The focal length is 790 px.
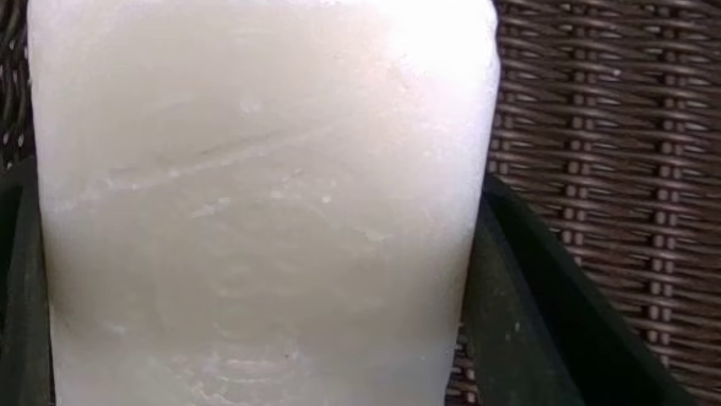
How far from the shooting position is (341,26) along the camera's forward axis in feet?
0.43

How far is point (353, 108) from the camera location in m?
0.14

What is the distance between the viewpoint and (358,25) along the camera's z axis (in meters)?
0.13

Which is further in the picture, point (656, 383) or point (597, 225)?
point (597, 225)

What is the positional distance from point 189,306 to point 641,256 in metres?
0.13

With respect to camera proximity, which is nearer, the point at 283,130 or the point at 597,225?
the point at 283,130

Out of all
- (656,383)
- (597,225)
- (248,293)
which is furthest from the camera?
(597,225)

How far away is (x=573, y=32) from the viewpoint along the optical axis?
0.738 ft

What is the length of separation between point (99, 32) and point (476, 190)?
7.2 cm

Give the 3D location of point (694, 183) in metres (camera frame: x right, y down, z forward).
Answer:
(0.083, -0.005, 0.223)

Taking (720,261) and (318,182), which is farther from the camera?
(720,261)

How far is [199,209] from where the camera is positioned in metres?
0.14

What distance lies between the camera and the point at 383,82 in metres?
0.13

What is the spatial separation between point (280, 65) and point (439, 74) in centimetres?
2.6

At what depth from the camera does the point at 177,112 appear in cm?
12.9

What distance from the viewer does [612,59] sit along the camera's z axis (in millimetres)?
225

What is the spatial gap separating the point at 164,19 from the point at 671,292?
15.3 centimetres

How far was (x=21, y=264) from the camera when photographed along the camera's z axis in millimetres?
124

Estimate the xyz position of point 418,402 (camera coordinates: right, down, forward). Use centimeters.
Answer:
(1.1, 3.9, 16.0)

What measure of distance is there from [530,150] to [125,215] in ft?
0.40

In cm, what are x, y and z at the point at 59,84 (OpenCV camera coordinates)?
(-5.0, -2.0, 12.5)

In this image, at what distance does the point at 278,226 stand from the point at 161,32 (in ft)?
0.13

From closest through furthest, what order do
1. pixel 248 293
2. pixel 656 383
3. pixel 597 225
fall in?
pixel 656 383
pixel 248 293
pixel 597 225
